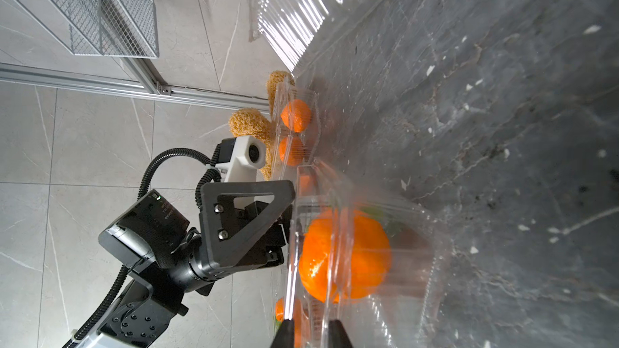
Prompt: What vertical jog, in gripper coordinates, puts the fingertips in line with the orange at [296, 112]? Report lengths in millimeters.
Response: The gripper should go 35 mm up.

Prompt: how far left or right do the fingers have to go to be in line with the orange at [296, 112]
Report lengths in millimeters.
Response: 34 mm left, more or less.

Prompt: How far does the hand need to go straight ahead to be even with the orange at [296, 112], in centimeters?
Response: Something like 38.2 cm.

